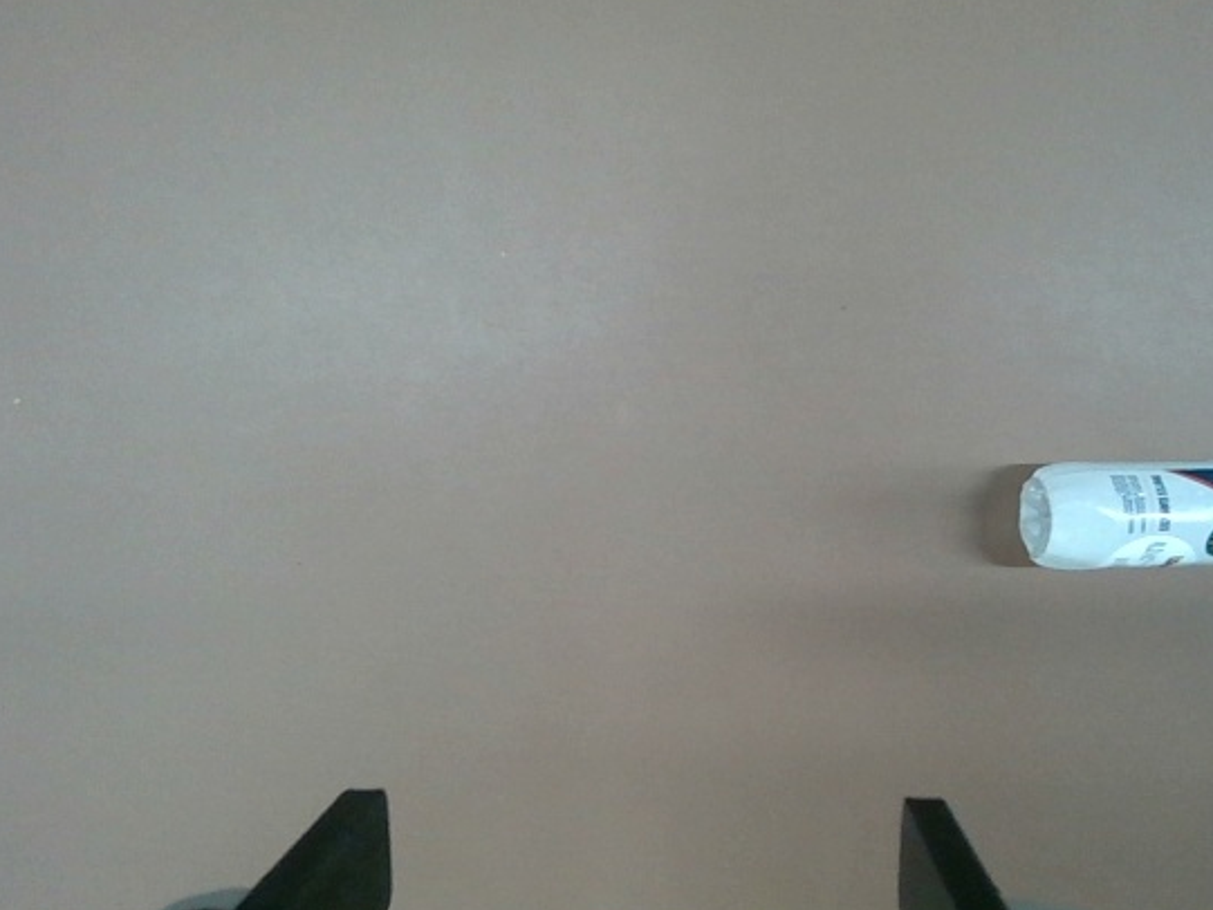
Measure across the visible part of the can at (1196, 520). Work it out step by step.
Physical span ~ 6.8 cm
Endpoints: (1196, 463), (1197, 564)
Span in the image = sqrt((1197 - 1196)**2 + (564 - 463)**2) = 101 px
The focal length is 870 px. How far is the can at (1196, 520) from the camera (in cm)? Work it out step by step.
Depth = focal length * physical span / span in the image = 870 * 6.8 / 101 = 58.6 cm
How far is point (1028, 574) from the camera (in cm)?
65.4
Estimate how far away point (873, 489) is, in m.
0.642
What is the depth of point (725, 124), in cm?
60.2
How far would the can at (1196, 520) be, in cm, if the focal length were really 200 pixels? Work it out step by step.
Depth = focal length * physical span / span in the image = 200 * 6.8 / 101 = 13.5 cm
